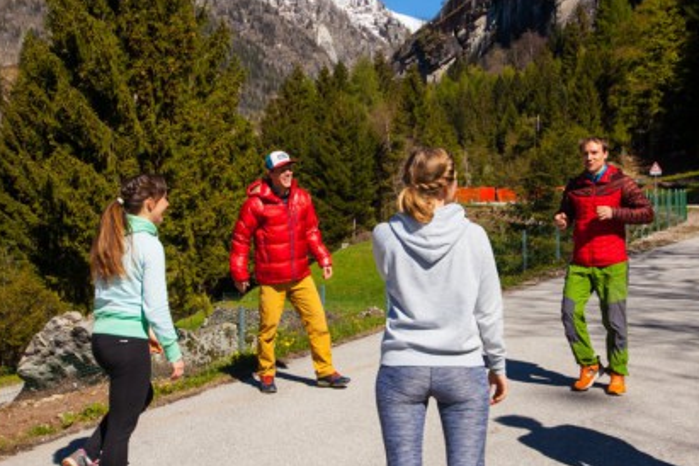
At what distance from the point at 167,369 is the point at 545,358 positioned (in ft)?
13.3

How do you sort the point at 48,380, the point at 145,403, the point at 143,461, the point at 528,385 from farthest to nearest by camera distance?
the point at 48,380, the point at 528,385, the point at 143,461, the point at 145,403

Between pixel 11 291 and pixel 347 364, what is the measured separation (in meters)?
21.1

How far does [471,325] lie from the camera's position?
9.98 ft

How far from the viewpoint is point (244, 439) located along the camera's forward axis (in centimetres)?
561

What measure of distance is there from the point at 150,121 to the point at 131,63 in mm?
1235

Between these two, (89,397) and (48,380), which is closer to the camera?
(89,397)

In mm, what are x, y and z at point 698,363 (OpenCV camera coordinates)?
(3423, 1275, 7456)

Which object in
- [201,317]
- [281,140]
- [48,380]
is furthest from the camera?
[281,140]

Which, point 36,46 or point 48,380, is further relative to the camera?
point 36,46

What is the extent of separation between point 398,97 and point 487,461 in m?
66.8

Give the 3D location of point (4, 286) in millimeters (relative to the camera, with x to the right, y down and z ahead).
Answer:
(-12375, 1912, 26488)

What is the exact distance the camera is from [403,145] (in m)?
57.2

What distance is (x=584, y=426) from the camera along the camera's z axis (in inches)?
219

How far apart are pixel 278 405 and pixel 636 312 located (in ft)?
20.1

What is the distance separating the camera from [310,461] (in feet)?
16.6

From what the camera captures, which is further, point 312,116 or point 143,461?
point 312,116

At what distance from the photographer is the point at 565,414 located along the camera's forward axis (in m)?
5.88

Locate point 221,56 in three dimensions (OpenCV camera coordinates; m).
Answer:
(-2.77, -3.82, 16.04)

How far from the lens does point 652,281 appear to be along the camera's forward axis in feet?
44.3

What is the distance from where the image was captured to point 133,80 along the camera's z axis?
14.5m

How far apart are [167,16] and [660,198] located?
17.7 metres

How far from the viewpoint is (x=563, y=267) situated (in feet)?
53.0
